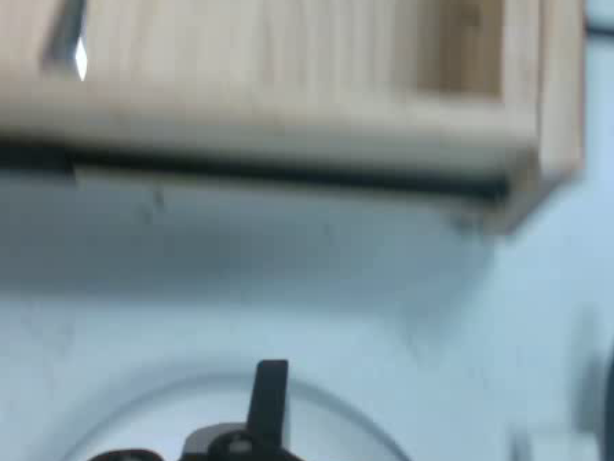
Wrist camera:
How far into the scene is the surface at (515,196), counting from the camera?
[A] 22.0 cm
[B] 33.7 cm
B
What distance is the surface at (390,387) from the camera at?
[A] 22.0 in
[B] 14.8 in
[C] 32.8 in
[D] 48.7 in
B
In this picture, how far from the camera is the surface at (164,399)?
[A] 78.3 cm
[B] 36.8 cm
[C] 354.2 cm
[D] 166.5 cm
B
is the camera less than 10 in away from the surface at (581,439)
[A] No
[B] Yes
A
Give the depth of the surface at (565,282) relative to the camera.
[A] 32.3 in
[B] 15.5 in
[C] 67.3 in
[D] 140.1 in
B
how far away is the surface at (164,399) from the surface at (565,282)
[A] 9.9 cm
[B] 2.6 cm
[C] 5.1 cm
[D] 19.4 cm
D
